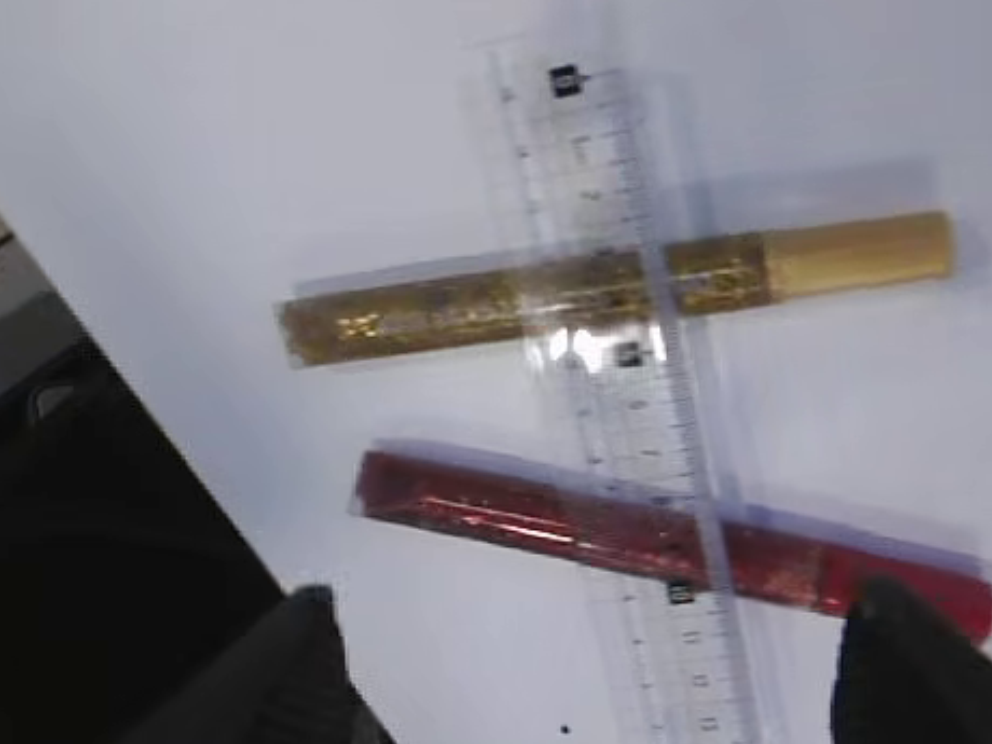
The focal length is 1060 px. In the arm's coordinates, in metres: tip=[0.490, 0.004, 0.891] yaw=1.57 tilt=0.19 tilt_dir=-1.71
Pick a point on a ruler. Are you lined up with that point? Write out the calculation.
Ruler: pixel (632, 432)
Where the gripper would land: (662, 352)
Offset right in the image ≈ -0.005 m
Offset up in the image ≈ -0.018 m
Image right, in the arm's axes = (cos(yaw), sin(yaw)) = (cos(1.57), sin(1.57)) = (0.001, 1.000)
Image up, in the arm's axes = (-sin(yaw), cos(yaw)) = (-1.000, 0.001)
Move = offset right × image right + offset up × image up = -0.005 × (0.001, 1.000) + (-0.018) × (-1.000, 0.001) = (0.018, -0.005) m
Goal = tip + move = (0.490, 0.004) + (0.018, -0.005) = (0.508, -0.001) m
Distance to move = √(0.018² + (-0.005)²) = 0.019 m
Lined up (within 0.02 m)? 0.019 < 0.02, so yes
